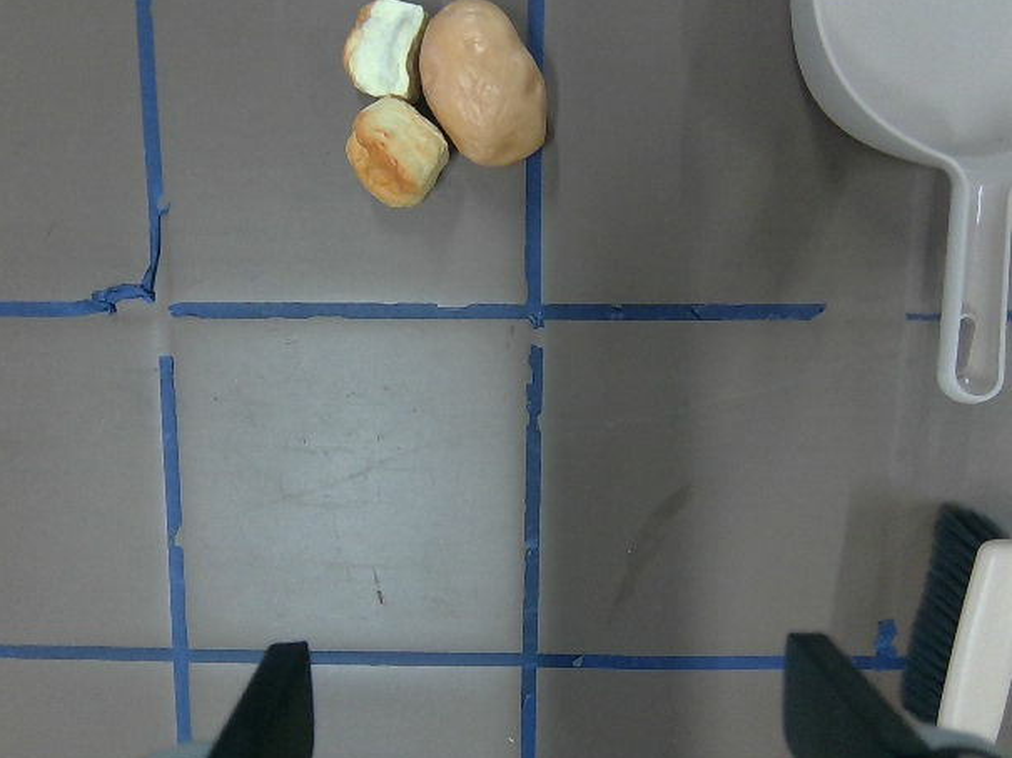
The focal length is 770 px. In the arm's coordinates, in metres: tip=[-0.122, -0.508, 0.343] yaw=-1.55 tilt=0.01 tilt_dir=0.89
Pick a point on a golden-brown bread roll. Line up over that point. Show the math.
Golden-brown bread roll: pixel (483, 79)
Going straight down, the gripper lands at: (510, 414)
Gap right in the picture ≈ -0.012 m
Gap up in the picture ≈ 0.193 m
Picture right, in the arm's axes = (cos(yaw), sin(yaw)) = (cos(-1.55), sin(-1.55)) = (0.021, -1.000)
Picture up, in the arm's axes = (-sin(yaw), cos(yaw)) = (1.000, 0.021)
Move = gap right × picture right + gap up × picture up = -0.012 × (0.021, -1.000) + 0.193 × (1.000, 0.021) = (0.193, 0.016) m
New position = tip + move = (-0.122, -0.508) + (0.193, 0.016) = (0.071, -0.492) m
Length of the move = √(0.193² + 0.016²) = 0.194 m
Lined up already (within 0.02 m)? 0.194 ≥ 0.02, so no
